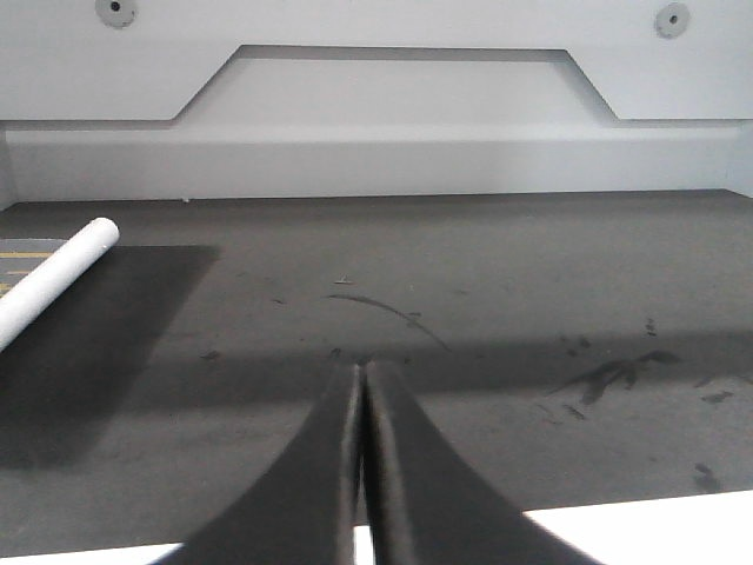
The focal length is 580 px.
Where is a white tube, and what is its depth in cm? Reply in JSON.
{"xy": [45, 283], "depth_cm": 55.4}
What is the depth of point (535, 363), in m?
0.48
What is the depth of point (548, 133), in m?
1.00
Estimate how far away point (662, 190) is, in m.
1.08
